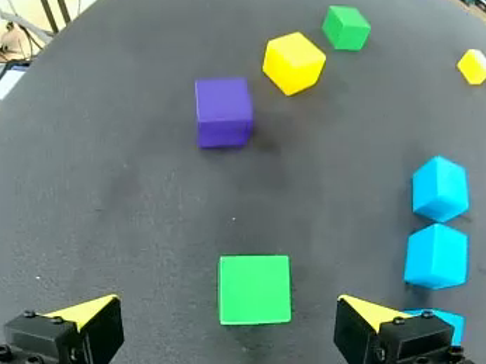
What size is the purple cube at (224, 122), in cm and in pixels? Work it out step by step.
True size ≈ 4.0 cm
Edges: (222, 79), (226, 147)
Size in the image = sqrt((226 - 222)^2 + (147 - 79)^2) = 68 px
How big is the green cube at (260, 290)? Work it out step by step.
True size ≈ 2.9 cm
Edges: (219, 290), (288, 290)
Size in the image = 288 - 219 = 69 px
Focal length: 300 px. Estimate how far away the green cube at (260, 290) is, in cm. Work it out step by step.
Depth = focal length * true size / size in the image = 300 * 2.9 / 69 = 12.6 cm
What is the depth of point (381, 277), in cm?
15.6
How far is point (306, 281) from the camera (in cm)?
15.2
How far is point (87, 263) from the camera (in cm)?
14.4
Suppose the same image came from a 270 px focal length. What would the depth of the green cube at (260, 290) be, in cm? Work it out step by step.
Depth = focal length * true size / size in the image = 270 * 2.9 / 69 = 11.3 cm
